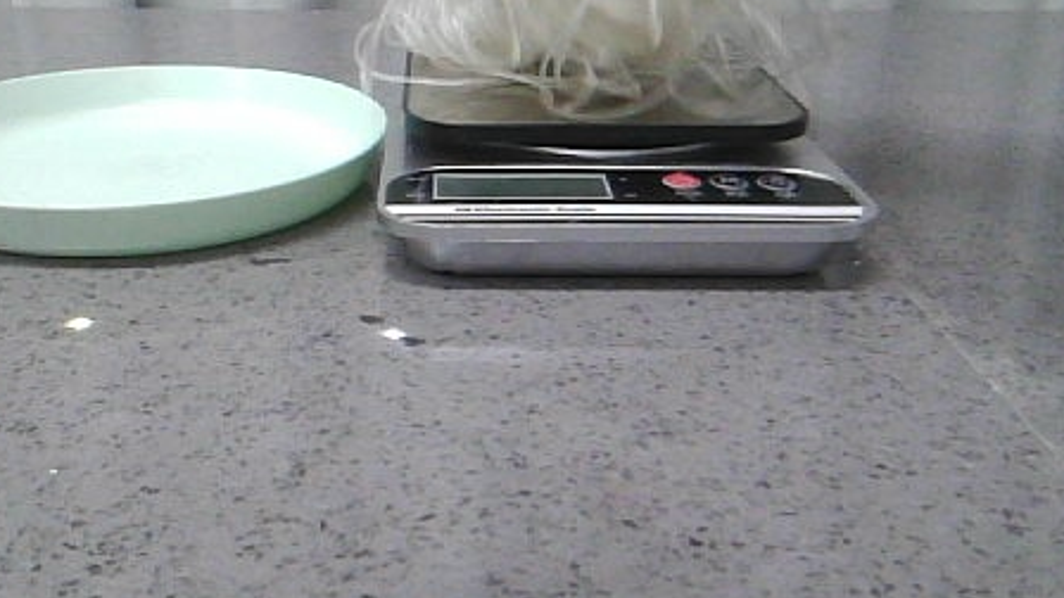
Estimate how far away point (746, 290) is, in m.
0.34
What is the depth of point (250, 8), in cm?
76.5
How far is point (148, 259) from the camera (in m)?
0.36
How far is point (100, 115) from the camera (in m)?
0.50
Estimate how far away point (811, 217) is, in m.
0.34
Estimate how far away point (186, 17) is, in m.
0.82
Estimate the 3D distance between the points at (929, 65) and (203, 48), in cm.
52.4
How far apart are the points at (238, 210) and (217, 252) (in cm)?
1.6
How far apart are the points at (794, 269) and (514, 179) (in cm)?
9.2
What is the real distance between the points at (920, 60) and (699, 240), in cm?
61.3
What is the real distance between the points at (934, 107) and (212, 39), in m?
0.53
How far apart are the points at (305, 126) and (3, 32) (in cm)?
44.6
